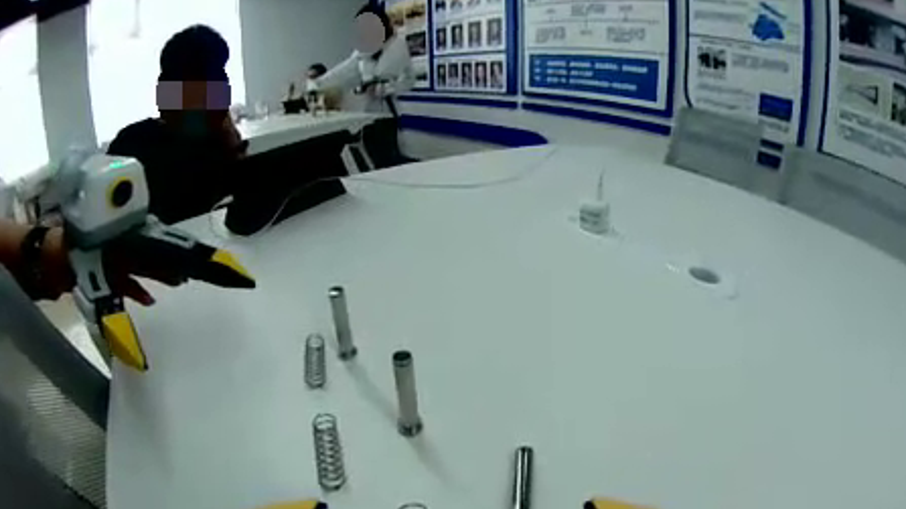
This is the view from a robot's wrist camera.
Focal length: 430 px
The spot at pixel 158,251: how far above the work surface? It's 101 millimetres up.
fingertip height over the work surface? The tips are 86 millimetres up.
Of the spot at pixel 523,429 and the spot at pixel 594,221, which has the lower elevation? It's the spot at pixel 523,429.
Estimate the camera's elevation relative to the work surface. The camera is at 203 millimetres.
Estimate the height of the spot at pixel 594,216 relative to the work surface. Its height is 27 millimetres.
